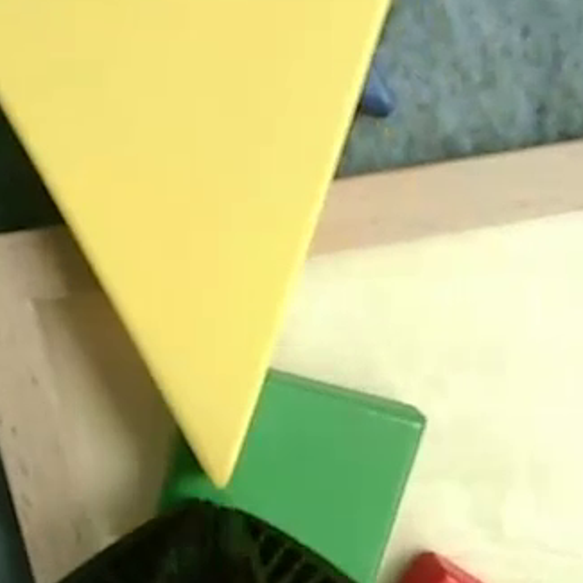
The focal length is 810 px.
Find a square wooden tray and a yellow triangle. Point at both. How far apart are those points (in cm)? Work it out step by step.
Square wooden tray: pixel (18, 415), depth ≈ 11.4 cm
Yellow triangle: pixel (185, 160), depth ≈ 10.1 cm
Gap in the image plane ≈ 4.1 cm
Depth gap = 11.4 − 10.1 = 1.3 cm
Distance = √(gap in the image plane² + depth gap²) = √(4.1² + 1.3²) = 4.3 cm
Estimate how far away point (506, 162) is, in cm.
11.6
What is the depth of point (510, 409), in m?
0.133
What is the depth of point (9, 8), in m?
0.095
